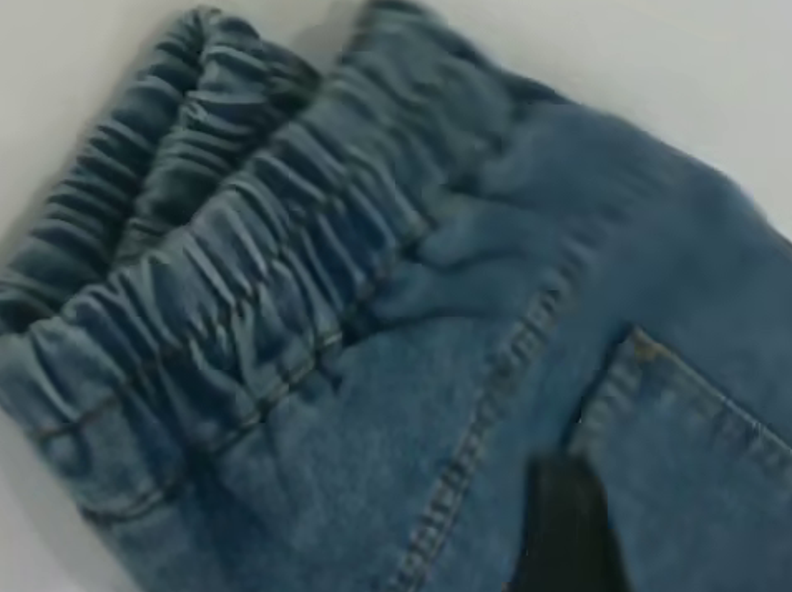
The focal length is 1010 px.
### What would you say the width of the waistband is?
68 mm

